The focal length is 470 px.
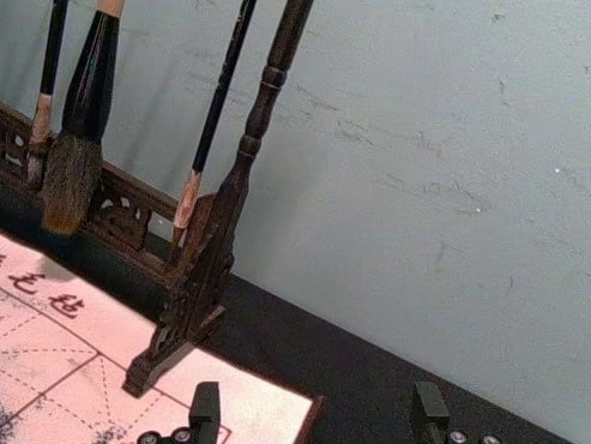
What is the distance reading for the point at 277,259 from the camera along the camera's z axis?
0.43m

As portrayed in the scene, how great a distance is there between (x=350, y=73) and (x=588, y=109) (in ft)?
0.56

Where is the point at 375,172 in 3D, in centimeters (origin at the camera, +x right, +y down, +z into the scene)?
(6.6, -4.0, 38.8)

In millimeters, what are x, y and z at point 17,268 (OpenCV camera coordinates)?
(-207, 34, 347)

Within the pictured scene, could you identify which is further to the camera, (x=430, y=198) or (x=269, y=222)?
(x=269, y=222)

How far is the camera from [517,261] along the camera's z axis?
14.68 inches

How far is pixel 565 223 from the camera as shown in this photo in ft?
1.17

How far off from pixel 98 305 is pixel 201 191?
0.15 m

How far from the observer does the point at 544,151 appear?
0.35 meters

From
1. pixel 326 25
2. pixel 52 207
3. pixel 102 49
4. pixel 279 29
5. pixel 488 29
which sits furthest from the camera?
pixel 326 25

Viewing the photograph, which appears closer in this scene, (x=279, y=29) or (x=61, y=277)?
(x=279, y=29)

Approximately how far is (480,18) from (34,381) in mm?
376

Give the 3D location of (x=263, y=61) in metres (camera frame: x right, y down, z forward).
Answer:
(-0.027, -0.132, 0.397)

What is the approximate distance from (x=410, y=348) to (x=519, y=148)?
190mm

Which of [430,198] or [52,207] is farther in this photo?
[430,198]

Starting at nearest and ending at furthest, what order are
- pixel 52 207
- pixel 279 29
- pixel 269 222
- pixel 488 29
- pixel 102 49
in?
1. pixel 279 29
2. pixel 102 49
3. pixel 52 207
4. pixel 488 29
5. pixel 269 222

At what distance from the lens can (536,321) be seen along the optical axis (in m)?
0.38

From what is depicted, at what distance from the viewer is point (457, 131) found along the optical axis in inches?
14.29

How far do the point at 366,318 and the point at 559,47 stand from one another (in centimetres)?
25.5

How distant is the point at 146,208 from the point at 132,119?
170mm

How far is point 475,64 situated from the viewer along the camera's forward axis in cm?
34.9

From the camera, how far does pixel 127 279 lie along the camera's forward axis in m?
0.38

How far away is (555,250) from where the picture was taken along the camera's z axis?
36.2 cm
